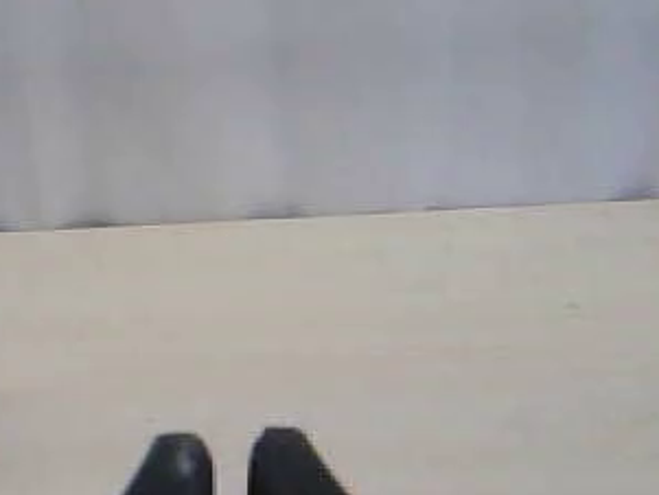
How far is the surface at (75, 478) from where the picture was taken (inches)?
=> 18.5
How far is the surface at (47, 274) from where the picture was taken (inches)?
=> 25.7
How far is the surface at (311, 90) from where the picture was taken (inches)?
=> 27.2
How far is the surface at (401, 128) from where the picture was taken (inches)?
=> 28.0
